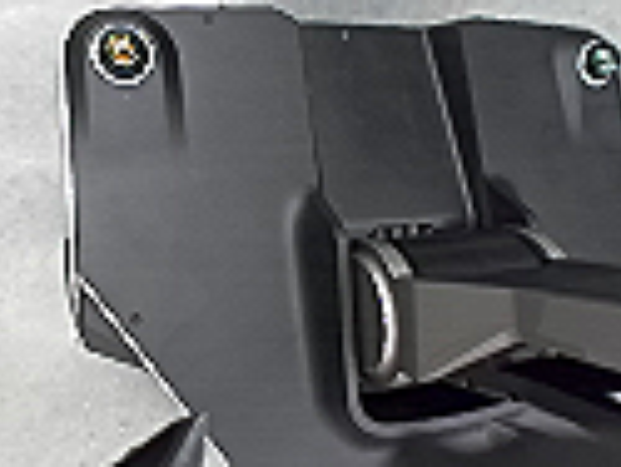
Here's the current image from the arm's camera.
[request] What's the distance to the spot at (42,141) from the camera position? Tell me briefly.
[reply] Roughly 25.3 inches.
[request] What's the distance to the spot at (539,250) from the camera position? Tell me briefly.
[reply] Roughly 16.3 inches.
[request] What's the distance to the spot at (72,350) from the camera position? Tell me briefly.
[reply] Roughly 25.6 inches.
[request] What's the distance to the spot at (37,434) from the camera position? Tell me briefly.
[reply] Roughly 25.5 inches.
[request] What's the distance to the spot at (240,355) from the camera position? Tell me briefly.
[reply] Roughly 15.5 inches.
